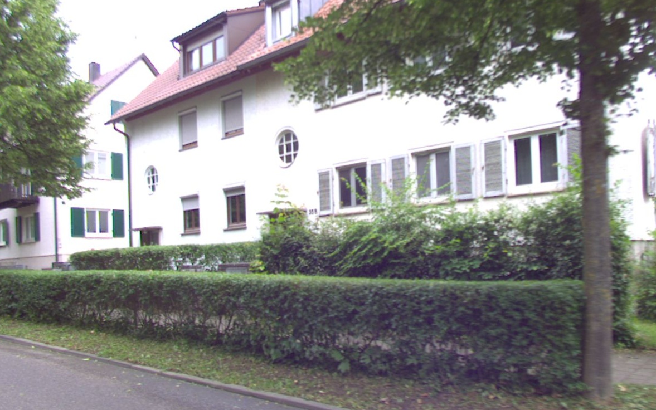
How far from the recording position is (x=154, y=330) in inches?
349

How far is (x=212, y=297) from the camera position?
749 cm

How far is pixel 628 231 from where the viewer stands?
7577 mm

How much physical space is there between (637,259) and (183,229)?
596 inches

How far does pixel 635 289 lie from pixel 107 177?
25645 mm

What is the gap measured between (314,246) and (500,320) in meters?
6.19

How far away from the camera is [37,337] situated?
10.2m

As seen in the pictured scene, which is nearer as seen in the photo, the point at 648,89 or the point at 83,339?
the point at 648,89

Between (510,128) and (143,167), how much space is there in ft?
47.2

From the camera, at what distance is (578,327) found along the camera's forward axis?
4.45 metres

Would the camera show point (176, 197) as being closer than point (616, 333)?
No

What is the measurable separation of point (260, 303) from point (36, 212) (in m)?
25.0

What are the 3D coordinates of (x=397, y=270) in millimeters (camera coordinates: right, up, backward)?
(1188, -1085, -9386)

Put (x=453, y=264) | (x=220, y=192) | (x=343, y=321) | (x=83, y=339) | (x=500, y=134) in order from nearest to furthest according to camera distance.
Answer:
(x=343, y=321), (x=453, y=264), (x=83, y=339), (x=500, y=134), (x=220, y=192)

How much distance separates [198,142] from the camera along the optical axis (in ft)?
61.9

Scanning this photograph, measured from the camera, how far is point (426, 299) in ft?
17.8

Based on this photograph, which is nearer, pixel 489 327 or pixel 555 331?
pixel 555 331

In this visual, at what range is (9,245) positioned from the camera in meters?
30.3

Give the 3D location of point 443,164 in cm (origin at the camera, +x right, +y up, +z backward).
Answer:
(264, 87, -1266)

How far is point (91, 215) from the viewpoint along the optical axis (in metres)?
32.1

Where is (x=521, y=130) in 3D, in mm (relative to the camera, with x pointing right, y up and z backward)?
(3947, 1457, -11412)

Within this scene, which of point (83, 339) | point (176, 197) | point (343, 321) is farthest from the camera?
point (176, 197)

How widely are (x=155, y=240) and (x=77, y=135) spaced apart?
22.7 feet
